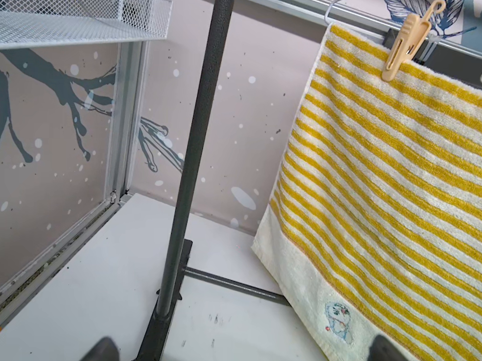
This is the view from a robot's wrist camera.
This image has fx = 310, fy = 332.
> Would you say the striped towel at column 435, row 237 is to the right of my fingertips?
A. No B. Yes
B. Yes
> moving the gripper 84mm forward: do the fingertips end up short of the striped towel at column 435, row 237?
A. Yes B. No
A. Yes
